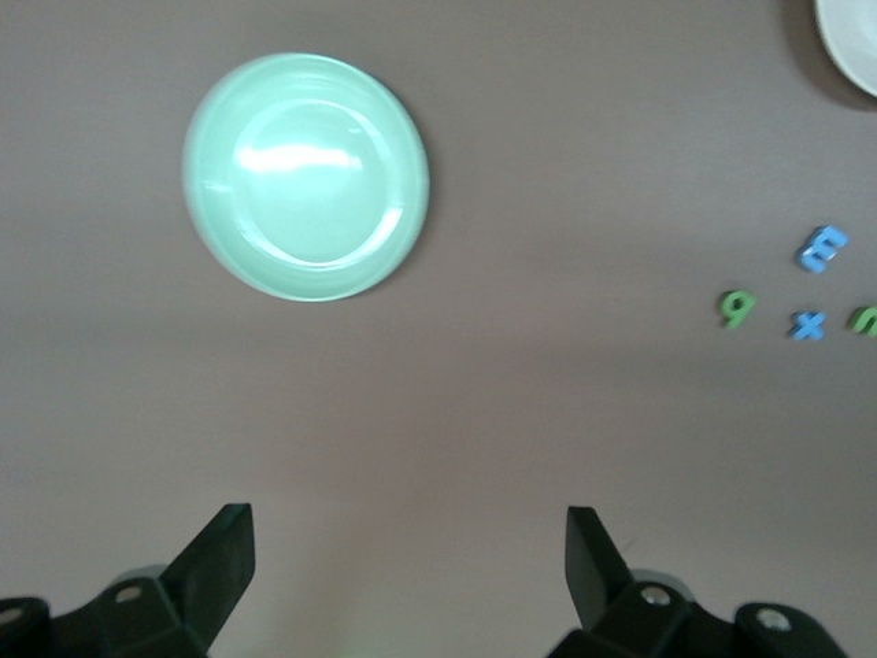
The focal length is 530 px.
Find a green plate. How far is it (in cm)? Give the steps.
Pixel: (306, 172)
Endpoints: (306, 54), (306, 299)
Span in pixels = 299 - 54 = 245 px
Actual span ≈ 19.9 cm
Distance from the camera = focal length · actual span / span in pixels = 530 · 19.9 / 245 = 43.0 cm
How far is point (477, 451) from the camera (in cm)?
53.0
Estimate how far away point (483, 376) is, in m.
0.51
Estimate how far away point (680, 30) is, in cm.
42.9
